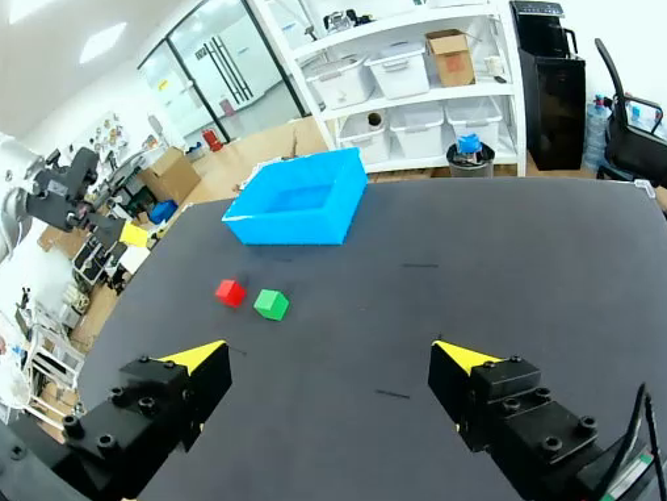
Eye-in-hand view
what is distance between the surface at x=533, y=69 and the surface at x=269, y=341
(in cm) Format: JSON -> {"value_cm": 159.6}
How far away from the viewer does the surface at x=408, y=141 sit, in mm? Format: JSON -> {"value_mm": 1423}
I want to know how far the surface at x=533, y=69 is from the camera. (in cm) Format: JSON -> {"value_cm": 89.4}
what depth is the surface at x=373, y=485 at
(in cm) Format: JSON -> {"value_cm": 18.3}
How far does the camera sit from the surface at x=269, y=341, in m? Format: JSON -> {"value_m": 0.346}
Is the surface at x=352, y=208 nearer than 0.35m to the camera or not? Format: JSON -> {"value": false}
